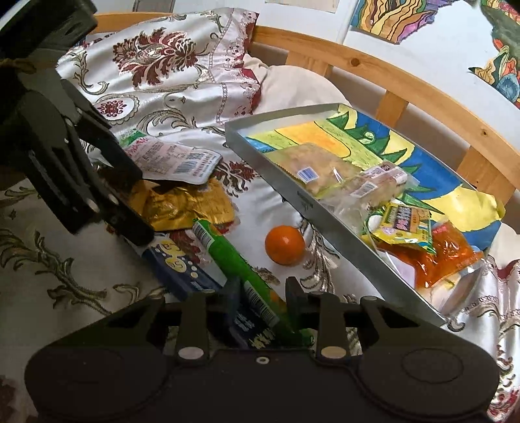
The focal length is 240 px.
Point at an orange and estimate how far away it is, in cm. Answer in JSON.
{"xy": [284, 241], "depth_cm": 19.5}
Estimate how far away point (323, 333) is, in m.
0.066
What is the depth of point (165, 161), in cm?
25.4
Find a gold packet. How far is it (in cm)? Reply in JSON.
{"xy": [172, 210], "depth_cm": 21.0}
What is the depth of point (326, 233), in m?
0.214
